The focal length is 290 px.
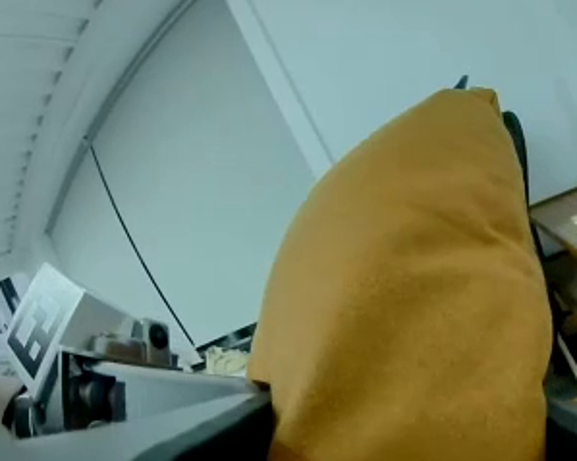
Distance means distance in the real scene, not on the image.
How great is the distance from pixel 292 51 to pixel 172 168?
3.590 feet

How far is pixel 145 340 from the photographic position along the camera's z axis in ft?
0.692

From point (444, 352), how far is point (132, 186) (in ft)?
8.094

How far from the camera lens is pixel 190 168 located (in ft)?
6.043

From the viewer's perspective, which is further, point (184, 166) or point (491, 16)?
point (184, 166)

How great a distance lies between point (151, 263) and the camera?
2.296 metres

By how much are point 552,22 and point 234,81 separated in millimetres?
1449

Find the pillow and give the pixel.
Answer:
(410,346)

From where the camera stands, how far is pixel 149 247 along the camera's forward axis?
225.8 cm

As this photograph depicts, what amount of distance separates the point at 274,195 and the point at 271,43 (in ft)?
2.377

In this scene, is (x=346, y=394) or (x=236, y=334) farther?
(x=236, y=334)

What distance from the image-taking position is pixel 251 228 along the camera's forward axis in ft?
5.604

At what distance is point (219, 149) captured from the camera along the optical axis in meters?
1.695

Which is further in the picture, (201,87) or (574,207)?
(201,87)

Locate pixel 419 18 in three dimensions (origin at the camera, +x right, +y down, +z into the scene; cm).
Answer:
(41.1, -79.5, 87.7)

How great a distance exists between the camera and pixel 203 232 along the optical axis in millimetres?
1912

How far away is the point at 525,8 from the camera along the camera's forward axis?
25.78 inches

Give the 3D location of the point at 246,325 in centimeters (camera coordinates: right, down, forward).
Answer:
(-29.8, 61.3, 194.6)
